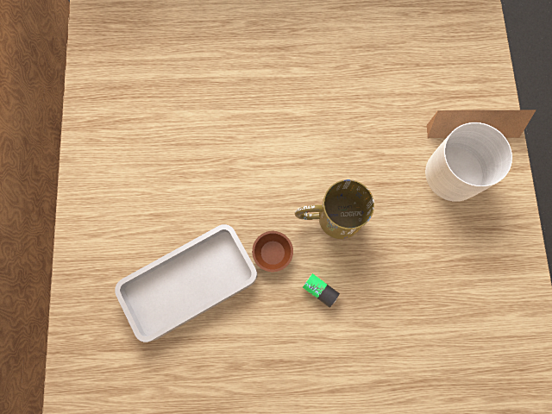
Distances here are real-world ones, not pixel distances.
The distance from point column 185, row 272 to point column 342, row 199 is 10 in.
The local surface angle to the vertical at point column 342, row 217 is 90°.
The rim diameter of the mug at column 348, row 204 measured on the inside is 3 in.
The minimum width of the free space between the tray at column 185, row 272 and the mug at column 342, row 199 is 4 in.
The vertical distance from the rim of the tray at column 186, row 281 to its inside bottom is 1 in.
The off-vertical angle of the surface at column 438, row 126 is 22°.
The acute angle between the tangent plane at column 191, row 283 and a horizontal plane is 0°.
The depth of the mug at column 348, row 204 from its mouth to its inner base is 3 in.
